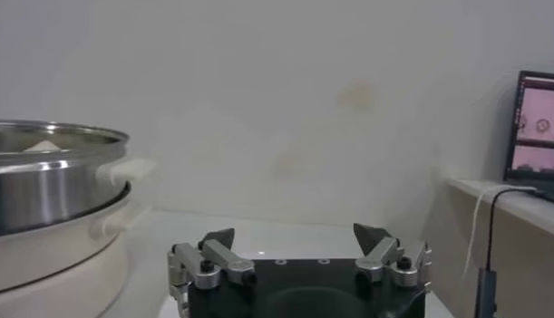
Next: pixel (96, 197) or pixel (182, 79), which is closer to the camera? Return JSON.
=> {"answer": "pixel (96, 197)"}
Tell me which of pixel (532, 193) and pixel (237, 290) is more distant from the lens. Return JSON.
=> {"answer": "pixel (532, 193)"}
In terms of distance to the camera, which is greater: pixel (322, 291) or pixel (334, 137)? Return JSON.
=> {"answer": "pixel (334, 137)"}
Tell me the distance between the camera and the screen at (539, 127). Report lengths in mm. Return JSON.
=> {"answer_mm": 676}
